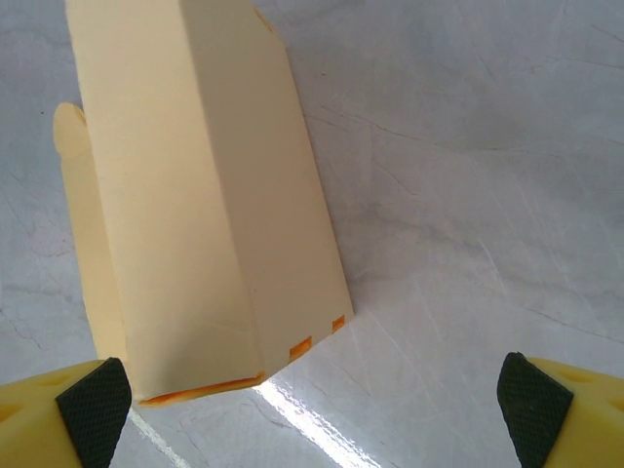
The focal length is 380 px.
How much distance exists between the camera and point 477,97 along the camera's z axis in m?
0.17

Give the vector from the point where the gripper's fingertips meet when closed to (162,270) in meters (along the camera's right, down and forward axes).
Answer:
(-0.041, -0.026, 0.011)

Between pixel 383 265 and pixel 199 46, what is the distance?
0.406 feet

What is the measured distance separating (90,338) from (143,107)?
8.39 inches

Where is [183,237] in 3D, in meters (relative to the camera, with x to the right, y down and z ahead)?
(-0.033, 0.001, 0.103)

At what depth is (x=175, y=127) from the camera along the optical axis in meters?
0.10

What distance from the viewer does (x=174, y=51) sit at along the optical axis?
10.6 centimetres

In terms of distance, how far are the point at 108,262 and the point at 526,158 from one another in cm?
24.9

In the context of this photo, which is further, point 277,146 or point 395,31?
point 395,31

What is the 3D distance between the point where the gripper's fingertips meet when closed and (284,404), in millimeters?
126

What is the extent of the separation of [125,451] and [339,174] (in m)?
0.23

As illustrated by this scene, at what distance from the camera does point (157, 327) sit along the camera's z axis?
0.338 ft

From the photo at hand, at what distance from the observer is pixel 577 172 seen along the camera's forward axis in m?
0.16

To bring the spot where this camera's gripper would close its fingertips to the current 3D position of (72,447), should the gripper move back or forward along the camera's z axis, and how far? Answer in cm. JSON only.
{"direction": "back", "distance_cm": 2.0}

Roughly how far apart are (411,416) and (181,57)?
17.6cm

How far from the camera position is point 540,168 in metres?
0.16

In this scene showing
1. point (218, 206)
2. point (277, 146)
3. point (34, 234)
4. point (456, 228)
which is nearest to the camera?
point (218, 206)

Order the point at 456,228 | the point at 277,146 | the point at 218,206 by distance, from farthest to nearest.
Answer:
1. the point at 456,228
2. the point at 277,146
3. the point at 218,206

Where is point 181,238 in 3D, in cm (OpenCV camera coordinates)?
(-3.4, 0.1, 10.3)

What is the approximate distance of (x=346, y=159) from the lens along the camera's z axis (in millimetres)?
194

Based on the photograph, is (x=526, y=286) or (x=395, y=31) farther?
(x=395, y=31)

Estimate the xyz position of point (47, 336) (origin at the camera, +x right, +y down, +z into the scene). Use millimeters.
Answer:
(-190, 74, 277)

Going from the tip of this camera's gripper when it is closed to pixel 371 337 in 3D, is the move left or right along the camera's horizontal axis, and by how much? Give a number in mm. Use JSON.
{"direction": "right", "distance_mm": 30}

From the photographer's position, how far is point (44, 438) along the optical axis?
0.07m

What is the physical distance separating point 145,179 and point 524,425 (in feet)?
0.36

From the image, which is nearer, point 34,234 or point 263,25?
point 263,25

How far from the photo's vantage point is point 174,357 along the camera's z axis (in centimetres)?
10.2
